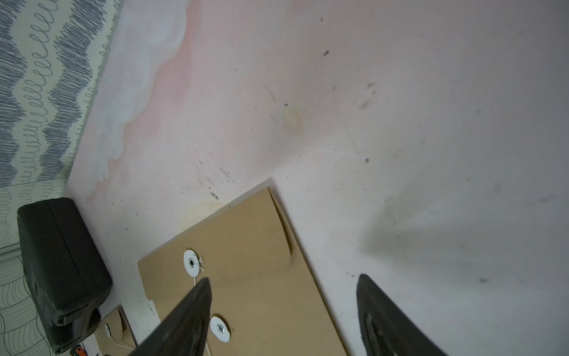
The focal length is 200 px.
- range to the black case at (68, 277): 300 mm
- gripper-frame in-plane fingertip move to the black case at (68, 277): 323 mm to the left, then 176 mm down
